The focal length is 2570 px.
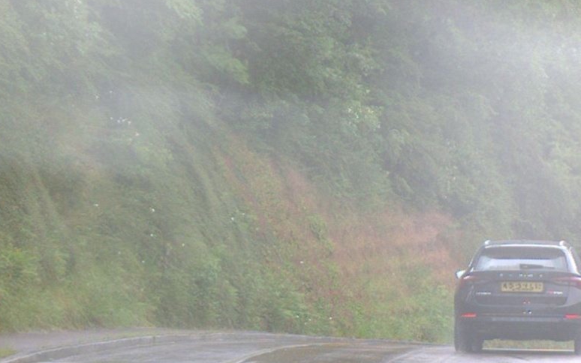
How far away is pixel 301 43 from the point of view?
2251 inches

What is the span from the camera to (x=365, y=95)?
6331 centimetres

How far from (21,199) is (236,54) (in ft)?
65.6

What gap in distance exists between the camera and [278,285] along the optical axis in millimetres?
51459

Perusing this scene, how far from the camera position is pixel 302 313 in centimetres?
5309

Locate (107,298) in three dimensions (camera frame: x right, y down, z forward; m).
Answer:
(-2.73, 1.73, 38.33)

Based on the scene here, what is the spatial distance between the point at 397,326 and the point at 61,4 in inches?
870

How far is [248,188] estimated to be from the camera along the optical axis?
2137 inches

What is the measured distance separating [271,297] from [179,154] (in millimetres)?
5485

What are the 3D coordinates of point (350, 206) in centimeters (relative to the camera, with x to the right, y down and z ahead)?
(148, 60, 6298)

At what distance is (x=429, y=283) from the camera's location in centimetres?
6583

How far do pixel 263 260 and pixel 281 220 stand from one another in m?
3.65

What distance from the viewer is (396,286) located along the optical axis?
63.0 m

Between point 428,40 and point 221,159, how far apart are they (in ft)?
63.2

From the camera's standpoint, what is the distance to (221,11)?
48404mm

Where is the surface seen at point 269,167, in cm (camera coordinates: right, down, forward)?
(-46, -30, 5688)

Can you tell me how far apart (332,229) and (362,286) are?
4.93 ft

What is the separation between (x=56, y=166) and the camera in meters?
36.5
